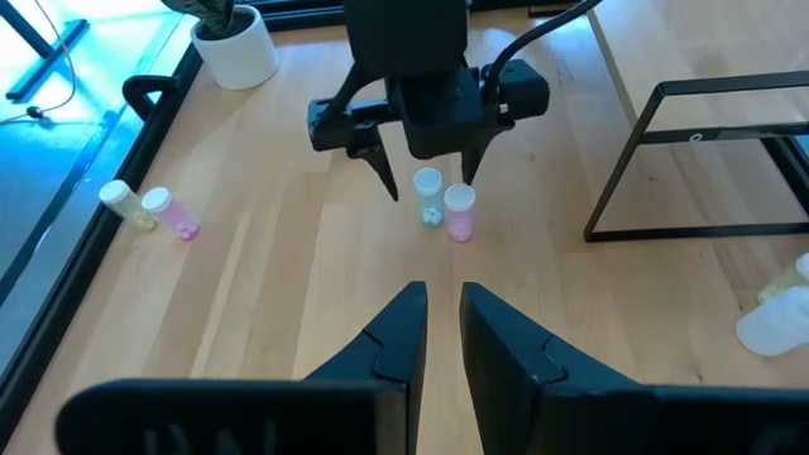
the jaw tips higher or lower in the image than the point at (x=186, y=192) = lower
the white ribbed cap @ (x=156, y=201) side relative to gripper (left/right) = left
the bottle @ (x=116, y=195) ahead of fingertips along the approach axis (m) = 0.304
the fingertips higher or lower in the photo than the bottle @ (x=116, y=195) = lower
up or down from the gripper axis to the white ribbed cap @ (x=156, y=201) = down
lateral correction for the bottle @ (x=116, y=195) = left
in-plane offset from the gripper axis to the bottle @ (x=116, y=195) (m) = left by 0.309, down by 0.051
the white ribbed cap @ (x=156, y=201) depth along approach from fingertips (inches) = 11.4
